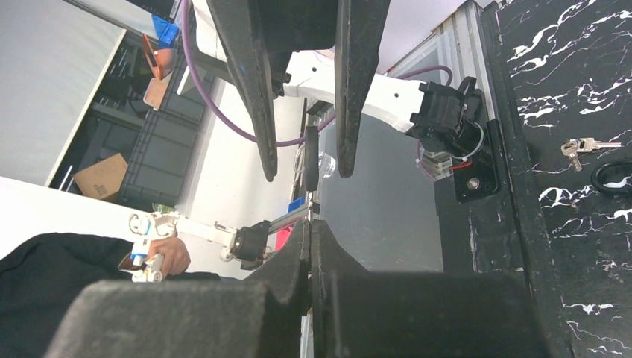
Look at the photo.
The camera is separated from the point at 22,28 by 219 centimeters.
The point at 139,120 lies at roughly 238 centimeters from the camera.
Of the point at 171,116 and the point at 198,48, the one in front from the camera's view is the point at 198,48.
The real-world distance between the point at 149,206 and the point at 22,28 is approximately 154 centimeters.
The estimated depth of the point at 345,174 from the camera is 15 centimeters.
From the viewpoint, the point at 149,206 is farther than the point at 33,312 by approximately 135 centimeters.
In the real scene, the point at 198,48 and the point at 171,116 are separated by 205 centimeters, point to point.
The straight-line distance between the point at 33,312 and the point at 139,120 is 199 centimeters.
